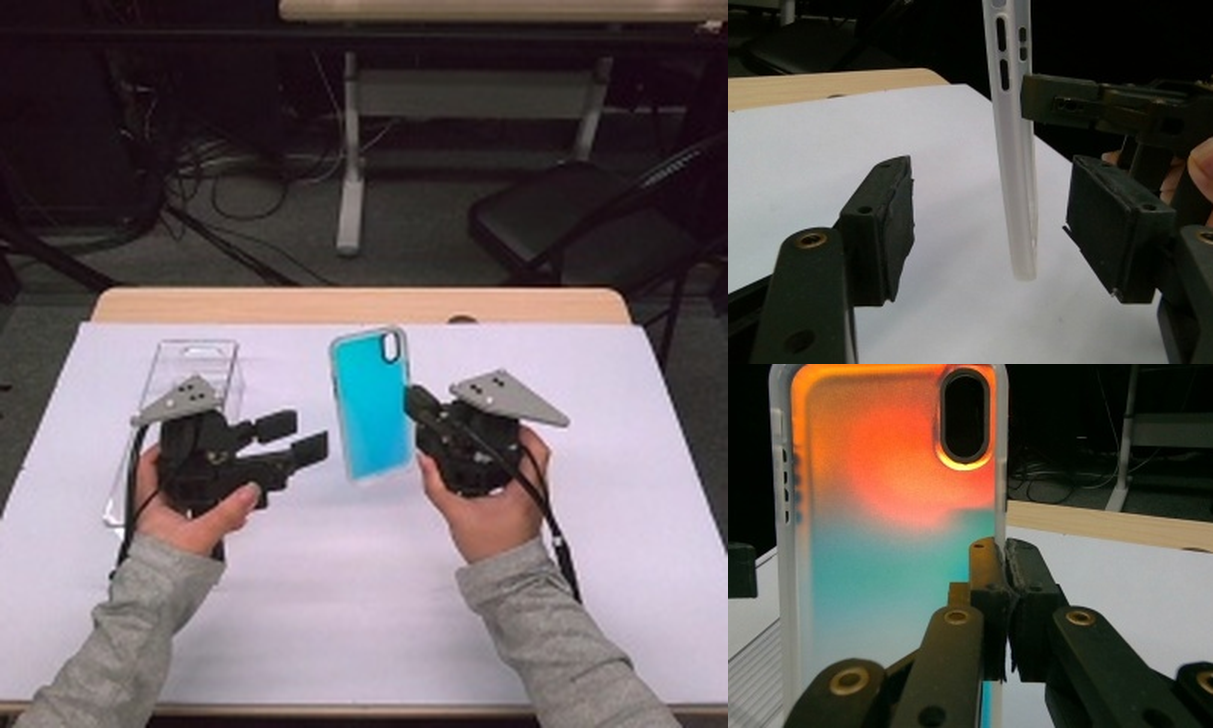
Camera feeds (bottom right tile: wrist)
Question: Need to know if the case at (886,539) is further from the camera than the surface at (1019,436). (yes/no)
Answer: no

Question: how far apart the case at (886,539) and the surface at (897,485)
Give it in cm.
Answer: 1.6

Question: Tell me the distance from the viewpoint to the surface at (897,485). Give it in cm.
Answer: 9.8

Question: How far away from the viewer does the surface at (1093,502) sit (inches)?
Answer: 65.5

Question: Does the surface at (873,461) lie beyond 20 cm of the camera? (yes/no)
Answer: no

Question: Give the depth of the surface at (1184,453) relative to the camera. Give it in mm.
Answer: 1889

